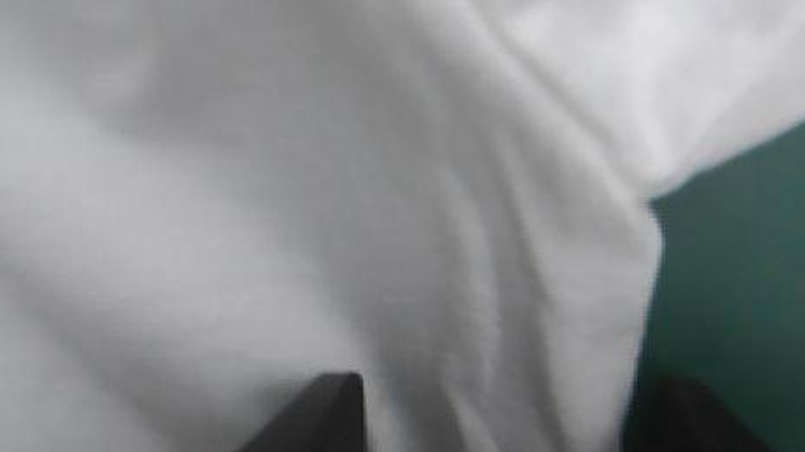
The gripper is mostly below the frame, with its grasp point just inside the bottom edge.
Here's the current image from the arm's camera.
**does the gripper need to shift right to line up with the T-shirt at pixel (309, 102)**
no

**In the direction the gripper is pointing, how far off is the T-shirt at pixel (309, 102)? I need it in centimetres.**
approx. 1.5cm

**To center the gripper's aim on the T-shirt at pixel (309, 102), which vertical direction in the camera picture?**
up

